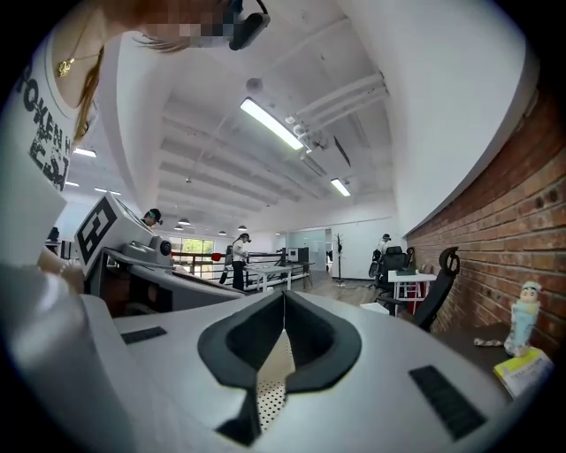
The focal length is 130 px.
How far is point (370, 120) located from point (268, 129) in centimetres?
190.2

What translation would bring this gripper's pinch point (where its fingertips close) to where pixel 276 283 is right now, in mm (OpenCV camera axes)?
(-264, 1920, 4226)

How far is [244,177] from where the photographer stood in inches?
166.55

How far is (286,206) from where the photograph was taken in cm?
660.6

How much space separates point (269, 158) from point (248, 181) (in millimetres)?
1388

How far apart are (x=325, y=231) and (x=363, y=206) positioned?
1792 millimetres

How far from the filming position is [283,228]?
6395 millimetres

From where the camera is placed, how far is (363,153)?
2551mm

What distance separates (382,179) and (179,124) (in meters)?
5.322

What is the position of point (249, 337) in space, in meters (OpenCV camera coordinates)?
(-0.021, 0.069, 0.067)

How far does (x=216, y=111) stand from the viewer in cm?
180.2

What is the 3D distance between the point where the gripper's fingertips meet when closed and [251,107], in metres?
2.071

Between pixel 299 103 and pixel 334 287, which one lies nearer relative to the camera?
pixel 299 103

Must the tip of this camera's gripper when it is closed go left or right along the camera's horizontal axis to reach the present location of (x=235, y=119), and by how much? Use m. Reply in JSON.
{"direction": "left", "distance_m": 0.917}

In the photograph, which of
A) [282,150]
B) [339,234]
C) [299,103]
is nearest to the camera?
[299,103]

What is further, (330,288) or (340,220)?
(340,220)

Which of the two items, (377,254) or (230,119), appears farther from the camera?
(377,254)

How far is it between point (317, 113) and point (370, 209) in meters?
4.012

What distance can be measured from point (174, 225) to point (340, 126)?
22.886 feet

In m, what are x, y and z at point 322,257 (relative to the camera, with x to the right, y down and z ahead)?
(1.556, 1.279, 5.265)

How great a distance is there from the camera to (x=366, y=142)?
2.170m

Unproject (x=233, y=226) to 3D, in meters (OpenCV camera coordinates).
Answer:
(-2.407, 0.013, 6.021)

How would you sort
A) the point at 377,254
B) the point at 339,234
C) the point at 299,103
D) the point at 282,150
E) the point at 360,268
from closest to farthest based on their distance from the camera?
the point at 299,103 → the point at 282,150 → the point at 377,254 → the point at 360,268 → the point at 339,234

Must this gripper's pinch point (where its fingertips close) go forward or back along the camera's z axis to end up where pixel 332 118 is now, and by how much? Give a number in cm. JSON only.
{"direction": "forward", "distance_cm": 138.0}

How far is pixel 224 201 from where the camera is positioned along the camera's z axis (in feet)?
18.722

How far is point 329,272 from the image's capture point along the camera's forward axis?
16.777 feet

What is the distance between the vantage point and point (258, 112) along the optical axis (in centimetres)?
145.9
